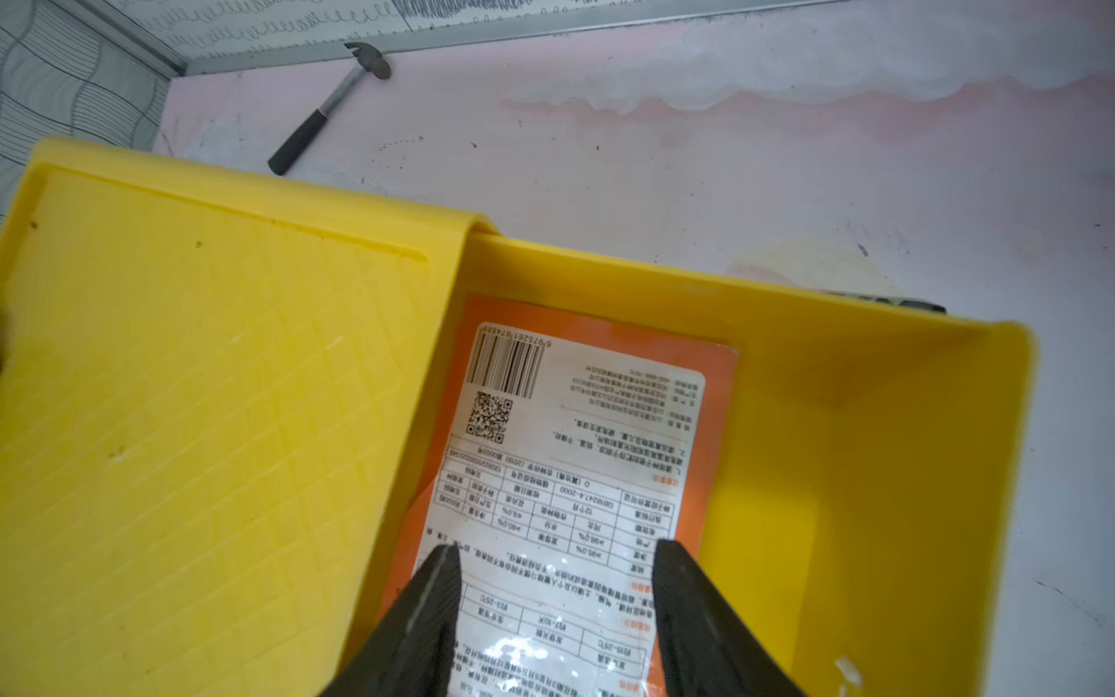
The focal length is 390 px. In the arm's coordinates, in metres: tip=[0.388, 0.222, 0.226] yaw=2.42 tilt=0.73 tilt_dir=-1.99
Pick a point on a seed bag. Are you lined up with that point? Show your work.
Seed bag: at (574, 482)
Spot straight below the gripper: (589, 523)
Gap right in the image ≈ -0.006 m
Gap up in the image ≈ 0.013 m
Image right, in the arm's axes = (cos(yaw), sin(yaw)) = (cos(2.42), sin(2.42)) = (-0.751, 0.661)
Image up, in the arm's axes = (-sin(yaw), cos(yaw)) = (-0.661, -0.751)
Move = gap right × image right + gap up × image up = -0.006 × (-0.751, 0.661) + 0.013 × (-0.661, -0.751) = (-0.004, -0.014) m
Target = tip + move = (0.388, 0.222) + (-0.004, -0.014) = (0.384, 0.208) m
Length of the move = √((-0.004)² + (-0.014)²) = 0.015 m
Lined up (within 0.02 m)? 0.015 < 0.02, so yes
